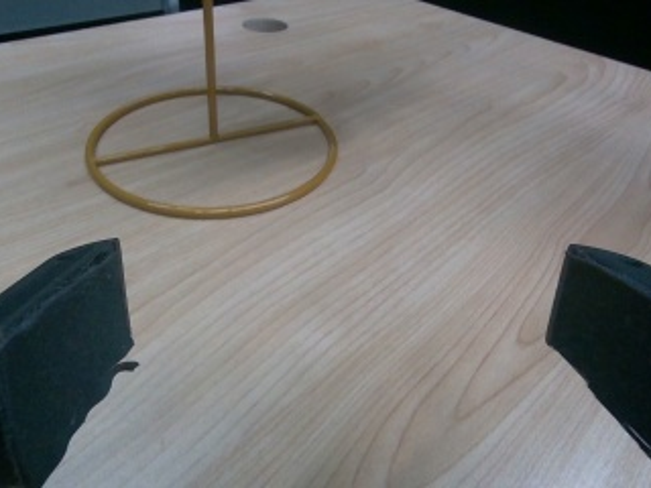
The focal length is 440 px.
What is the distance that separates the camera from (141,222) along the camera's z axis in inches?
8.70

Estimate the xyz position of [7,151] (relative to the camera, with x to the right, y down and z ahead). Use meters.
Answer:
(-0.195, -0.057, 0.255)

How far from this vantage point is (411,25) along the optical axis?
1.705 feet

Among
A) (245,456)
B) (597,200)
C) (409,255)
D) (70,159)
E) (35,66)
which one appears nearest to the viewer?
(245,456)

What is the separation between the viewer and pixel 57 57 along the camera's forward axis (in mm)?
365

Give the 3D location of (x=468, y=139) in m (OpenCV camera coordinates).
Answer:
(0.102, -0.075, 0.323)

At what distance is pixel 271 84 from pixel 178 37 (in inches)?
5.56

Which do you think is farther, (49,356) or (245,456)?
(245,456)

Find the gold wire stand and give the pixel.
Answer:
(214, 153)

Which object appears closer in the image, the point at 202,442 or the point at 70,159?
the point at 202,442

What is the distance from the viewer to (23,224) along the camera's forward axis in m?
0.211

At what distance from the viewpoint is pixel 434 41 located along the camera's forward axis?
1.575 feet

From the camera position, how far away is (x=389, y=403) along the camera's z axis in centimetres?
16.3

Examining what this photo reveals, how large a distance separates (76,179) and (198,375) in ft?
0.496

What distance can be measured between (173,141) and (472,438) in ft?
0.778

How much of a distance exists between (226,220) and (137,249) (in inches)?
1.85

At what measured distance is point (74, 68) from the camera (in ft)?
1.156

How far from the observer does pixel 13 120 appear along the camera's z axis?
11.11 inches
